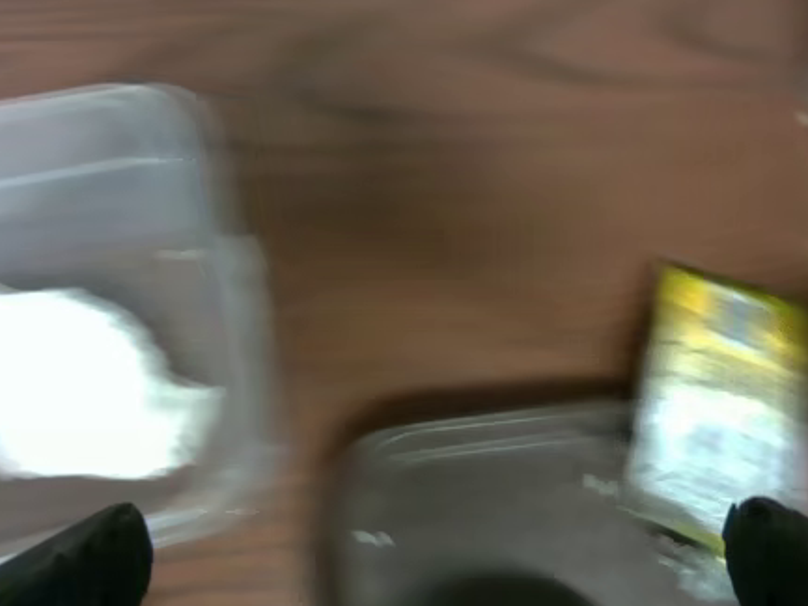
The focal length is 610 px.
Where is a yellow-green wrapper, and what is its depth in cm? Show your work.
Pixel: (724, 401)
Edges: (699, 593), (745, 288)
Apparent size = sqrt((745 - 699)**2 + (593 - 288)**2) = 308 px
Real size ~ 12.9 cm
Depth = focal length * real size / apparent size = 610 * 12.9 / 308 = 25.5 cm
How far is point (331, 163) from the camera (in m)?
0.28
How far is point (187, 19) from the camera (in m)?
0.30
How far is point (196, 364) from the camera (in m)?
0.26
